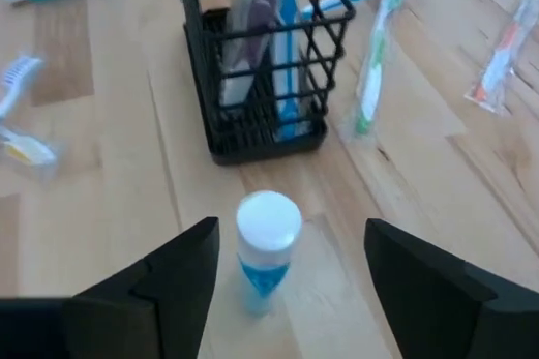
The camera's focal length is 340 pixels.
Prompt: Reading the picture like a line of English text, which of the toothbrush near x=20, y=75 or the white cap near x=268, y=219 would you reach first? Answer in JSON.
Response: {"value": "the toothbrush"}

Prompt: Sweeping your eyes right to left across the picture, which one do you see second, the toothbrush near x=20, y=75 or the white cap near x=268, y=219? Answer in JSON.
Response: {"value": "the toothbrush"}

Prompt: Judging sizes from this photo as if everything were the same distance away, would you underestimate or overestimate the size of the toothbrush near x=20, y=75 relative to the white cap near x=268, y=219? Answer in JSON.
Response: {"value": "underestimate"}

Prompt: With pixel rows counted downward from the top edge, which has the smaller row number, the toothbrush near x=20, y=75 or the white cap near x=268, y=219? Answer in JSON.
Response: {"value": "the toothbrush"}

